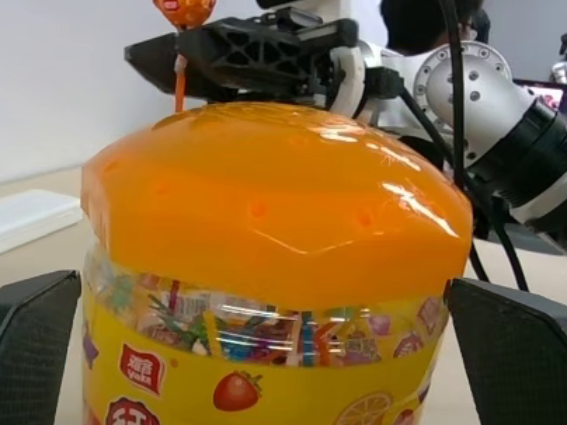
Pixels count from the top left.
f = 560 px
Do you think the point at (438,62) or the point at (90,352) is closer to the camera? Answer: the point at (90,352)
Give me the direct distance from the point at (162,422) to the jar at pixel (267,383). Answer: 37 mm
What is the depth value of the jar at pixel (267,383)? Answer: 153 mm
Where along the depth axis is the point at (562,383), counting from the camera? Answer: 71 mm
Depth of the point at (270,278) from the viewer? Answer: 144 mm
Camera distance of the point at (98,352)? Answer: 172 mm
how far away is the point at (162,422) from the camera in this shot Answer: 162 mm
